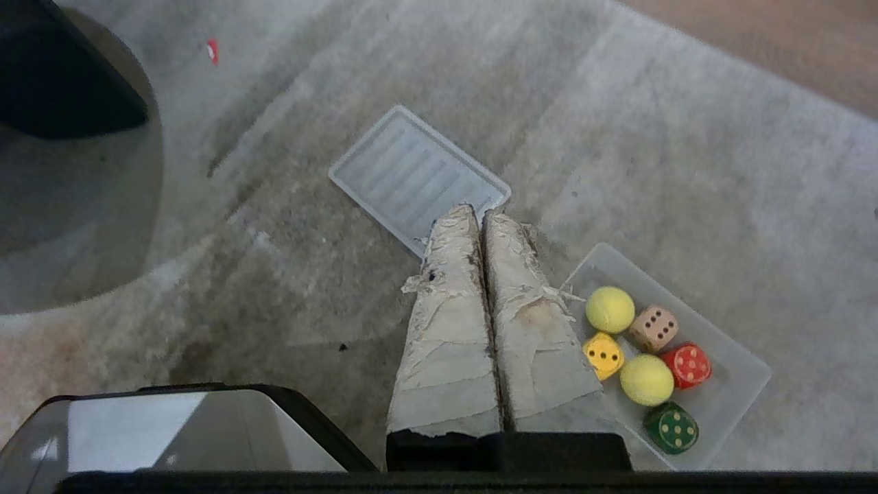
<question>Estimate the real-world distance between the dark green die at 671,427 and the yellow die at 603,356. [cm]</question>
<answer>11.5 centimetres</answer>
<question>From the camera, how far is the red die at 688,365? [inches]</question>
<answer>22.4 inches</answer>
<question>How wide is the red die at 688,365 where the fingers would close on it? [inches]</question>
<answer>2.0 inches</answer>
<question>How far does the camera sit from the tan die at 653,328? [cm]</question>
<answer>58.7 centimetres</answer>
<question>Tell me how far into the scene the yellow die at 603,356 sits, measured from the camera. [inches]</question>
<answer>23.0 inches</answer>
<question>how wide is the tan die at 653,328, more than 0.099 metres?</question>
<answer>no</answer>
